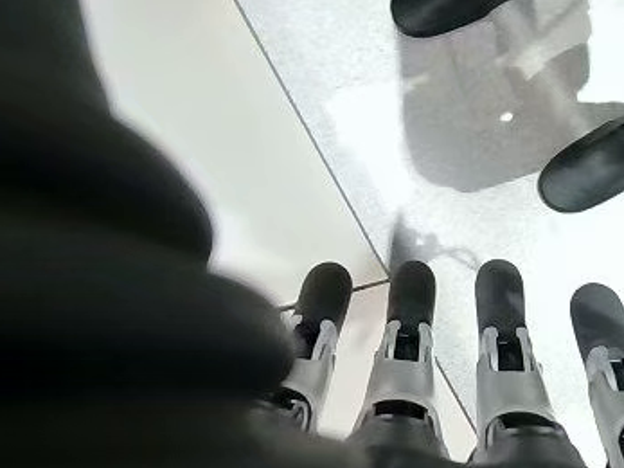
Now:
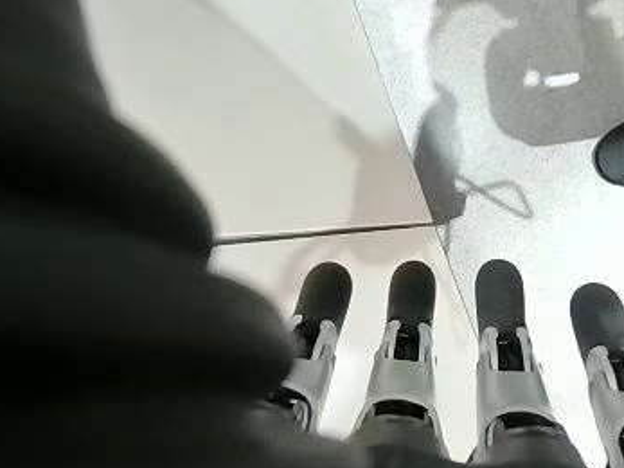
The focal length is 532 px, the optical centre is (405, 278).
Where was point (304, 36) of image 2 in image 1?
[223, 110]
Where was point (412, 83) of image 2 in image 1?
[347, 144]
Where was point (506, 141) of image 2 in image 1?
[450, 186]
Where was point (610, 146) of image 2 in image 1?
[552, 176]
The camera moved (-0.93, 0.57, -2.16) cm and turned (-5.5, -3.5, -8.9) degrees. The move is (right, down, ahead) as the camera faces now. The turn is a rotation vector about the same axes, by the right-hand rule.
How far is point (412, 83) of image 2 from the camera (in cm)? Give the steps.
Match in image 1: (347, 144)
Lens distortion: small
Corrected for the turn = (347, 144) rotated by (5.5, 3.5, 8.9) degrees = (404, 84)
Disparity in x = 404 - 412 = -8 px, too small to triangulate
Depth ≈ 58.1 cm
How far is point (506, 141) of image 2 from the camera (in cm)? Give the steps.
Match in image 1: (450, 186)
Lens distortion: small
Corrected for the turn = (450, 186) rotated by (5.5, 3.5, 8.9) degrees = (502, 143)
Disparity in x = 502 - 506 = -4 px, too small to triangulate
Depth ≈ 56.3 cm
